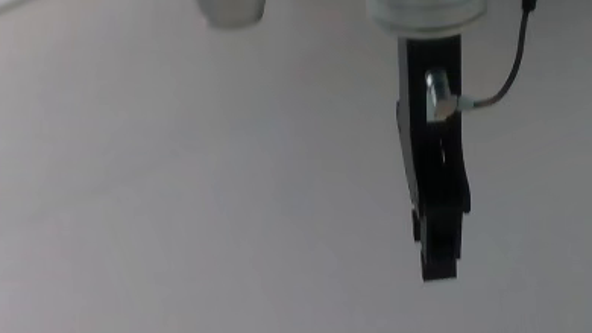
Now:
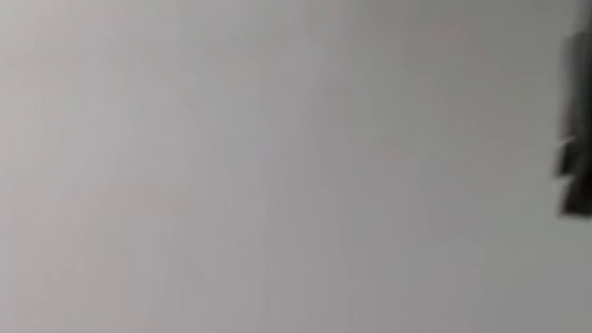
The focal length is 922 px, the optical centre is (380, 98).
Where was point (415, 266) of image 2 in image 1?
out of view
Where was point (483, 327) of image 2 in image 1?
out of view
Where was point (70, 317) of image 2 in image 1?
out of view
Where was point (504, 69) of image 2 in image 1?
[372, 149]
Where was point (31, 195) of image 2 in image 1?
out of view
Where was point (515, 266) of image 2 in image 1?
out of view
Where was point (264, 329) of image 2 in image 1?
out of view
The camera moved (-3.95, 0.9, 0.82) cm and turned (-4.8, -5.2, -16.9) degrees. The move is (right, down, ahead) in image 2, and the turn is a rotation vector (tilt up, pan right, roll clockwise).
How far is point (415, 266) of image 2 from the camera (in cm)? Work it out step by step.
Match in image 1: out of view, so can't triangulate
Estimated depth ≈ 60.3 cm
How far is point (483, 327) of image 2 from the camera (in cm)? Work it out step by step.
Match in image 1: out of view, so can't triangulate
Estimated depth ≈ 56.2 cm
